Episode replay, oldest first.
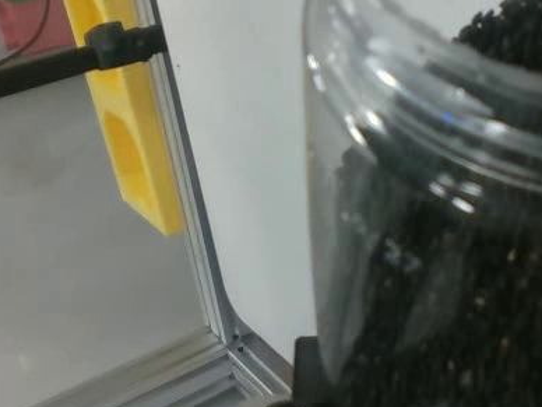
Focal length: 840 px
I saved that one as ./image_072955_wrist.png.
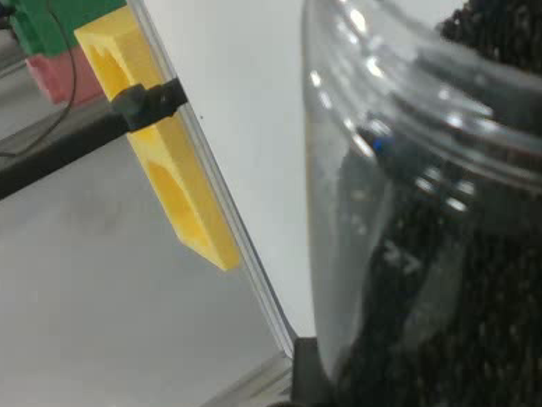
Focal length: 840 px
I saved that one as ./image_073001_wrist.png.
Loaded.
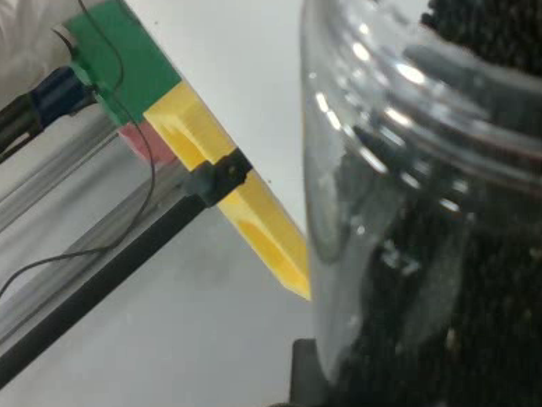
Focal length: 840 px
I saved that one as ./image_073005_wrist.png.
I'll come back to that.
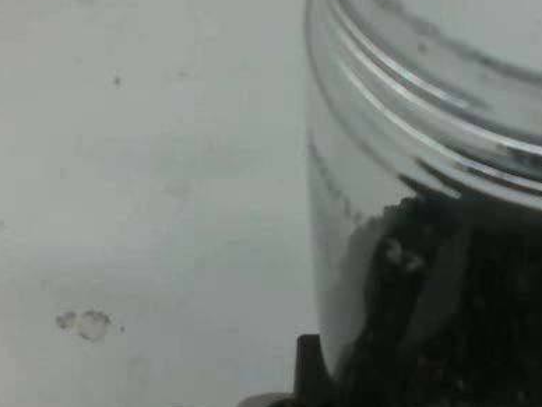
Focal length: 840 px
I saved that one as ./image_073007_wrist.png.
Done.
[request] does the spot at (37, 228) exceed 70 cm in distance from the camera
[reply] No.
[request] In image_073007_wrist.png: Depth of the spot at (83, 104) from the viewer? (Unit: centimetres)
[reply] Roughly 40.2 cm.
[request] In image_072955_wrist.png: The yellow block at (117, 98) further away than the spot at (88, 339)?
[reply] No.
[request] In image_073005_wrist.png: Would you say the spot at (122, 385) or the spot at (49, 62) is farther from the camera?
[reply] That's the spot at (49, 62).
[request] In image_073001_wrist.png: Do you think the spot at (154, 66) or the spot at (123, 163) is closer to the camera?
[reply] That's the spot at (154, 66).
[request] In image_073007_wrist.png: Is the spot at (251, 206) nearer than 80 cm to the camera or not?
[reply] Yes.
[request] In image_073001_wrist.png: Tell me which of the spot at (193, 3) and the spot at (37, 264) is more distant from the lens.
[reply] The spot at (37, 264) lies farther out.
